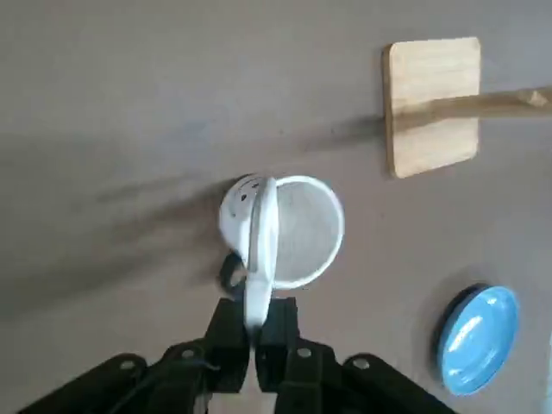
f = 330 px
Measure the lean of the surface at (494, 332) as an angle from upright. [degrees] 78
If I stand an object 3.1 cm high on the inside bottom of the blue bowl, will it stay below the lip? no
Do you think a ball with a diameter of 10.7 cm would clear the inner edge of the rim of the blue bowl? yes
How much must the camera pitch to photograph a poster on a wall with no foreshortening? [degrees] 62
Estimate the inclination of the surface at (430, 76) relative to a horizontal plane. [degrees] 0
